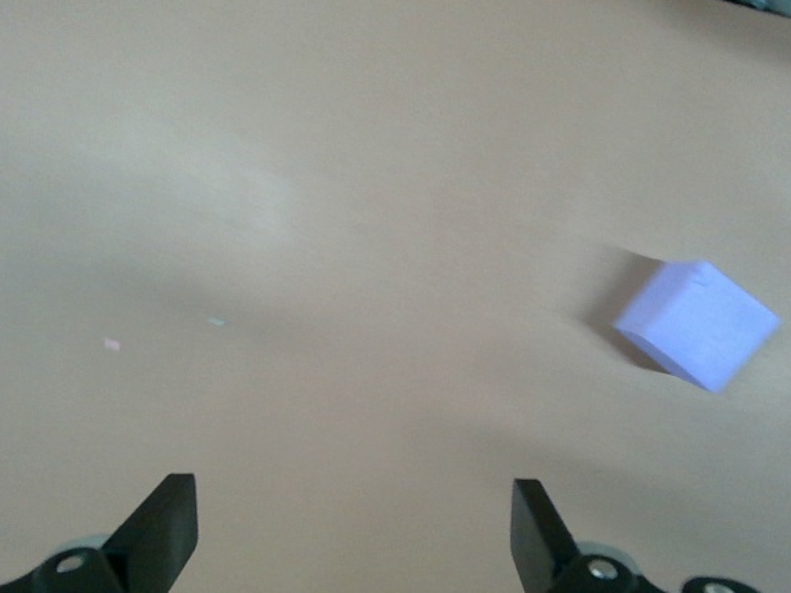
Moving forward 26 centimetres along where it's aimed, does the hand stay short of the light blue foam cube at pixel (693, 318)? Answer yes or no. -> No.
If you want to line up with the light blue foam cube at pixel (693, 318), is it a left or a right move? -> right
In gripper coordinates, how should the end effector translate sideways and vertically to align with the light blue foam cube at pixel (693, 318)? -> Right: 20.2 centimetres / up: 3.7 centimetres.
